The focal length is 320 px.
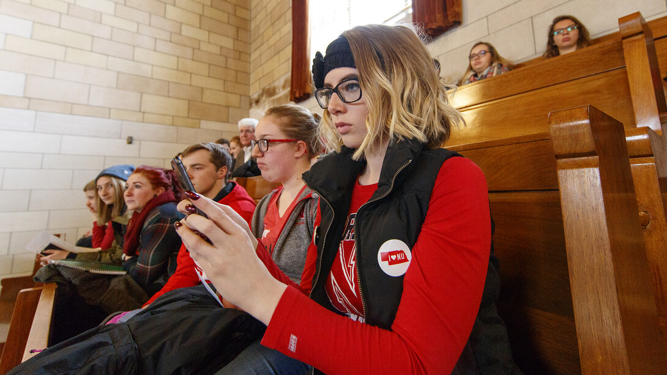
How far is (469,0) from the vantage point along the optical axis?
8.68 feet

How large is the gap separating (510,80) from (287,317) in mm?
1693

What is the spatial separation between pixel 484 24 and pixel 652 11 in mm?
1016

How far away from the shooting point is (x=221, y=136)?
531 centimetres

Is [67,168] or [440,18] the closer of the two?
[440,18]

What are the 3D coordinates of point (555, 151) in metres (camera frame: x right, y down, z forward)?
(0.39, -0.06, 0.56)

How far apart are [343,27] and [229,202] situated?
324 centimetres

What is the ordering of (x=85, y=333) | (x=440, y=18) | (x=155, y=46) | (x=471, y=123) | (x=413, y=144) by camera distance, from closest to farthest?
1. (x=413, y=144)
2. (x=85, y=333)
3. (x=471, y=123)
4. (x=440, y=18)
5. (x=155, y=46)

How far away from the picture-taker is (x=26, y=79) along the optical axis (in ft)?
12.9

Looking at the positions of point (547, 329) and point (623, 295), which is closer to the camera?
point (623, 295)

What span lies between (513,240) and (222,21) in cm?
609

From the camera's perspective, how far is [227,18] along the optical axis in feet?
18.3

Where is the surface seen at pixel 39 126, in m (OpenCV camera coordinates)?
(-3.69, -0.76, 3.98)

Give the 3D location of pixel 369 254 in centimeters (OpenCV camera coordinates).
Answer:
(7, 14, 64)

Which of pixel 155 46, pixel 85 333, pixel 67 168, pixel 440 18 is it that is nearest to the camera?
pixel 85 333

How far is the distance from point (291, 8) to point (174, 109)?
236 centimetres

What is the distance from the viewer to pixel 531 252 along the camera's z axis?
0.79 meters

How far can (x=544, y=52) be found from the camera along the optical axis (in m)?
2.17

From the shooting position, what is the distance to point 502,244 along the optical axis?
86cm

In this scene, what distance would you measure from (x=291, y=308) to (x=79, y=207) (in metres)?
4.89

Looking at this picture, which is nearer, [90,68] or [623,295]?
[623,295]

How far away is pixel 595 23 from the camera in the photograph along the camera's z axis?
6.68 feet

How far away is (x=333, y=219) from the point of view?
2.51 ft
